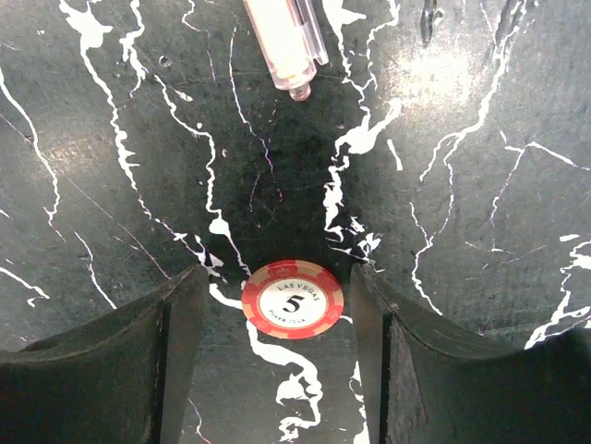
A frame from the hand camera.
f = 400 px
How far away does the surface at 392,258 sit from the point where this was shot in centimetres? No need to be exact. 15 cm.
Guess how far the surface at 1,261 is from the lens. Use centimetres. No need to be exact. 15 cm from the camera.
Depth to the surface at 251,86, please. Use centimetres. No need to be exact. It's 11 cm away.
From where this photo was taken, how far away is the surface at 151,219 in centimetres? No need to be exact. Somewhere near 14 cm.
